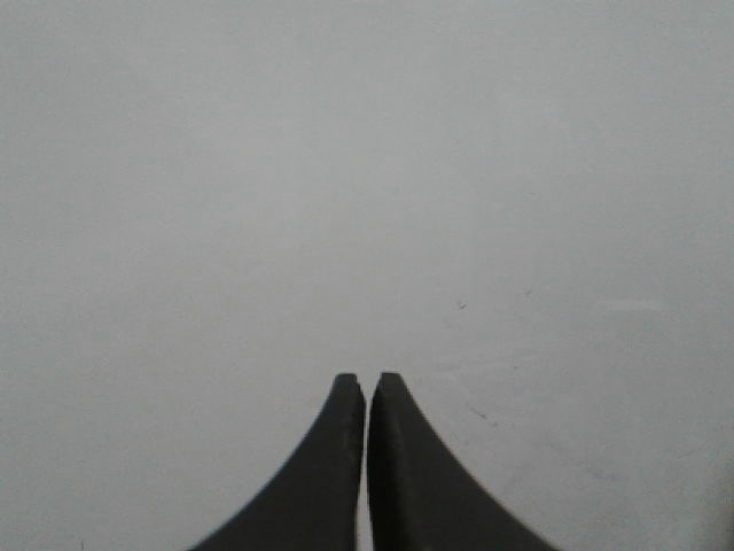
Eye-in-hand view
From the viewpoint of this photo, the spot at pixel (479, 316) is 0.252 metres away.
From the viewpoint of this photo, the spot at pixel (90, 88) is 0.252 metres away.
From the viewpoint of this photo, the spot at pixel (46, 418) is 0.240 metres away.
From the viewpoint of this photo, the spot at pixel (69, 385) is 0.242 metres away.
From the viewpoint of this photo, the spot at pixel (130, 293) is 0.246 metres away.
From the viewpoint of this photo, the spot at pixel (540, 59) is 0.267 metres away.
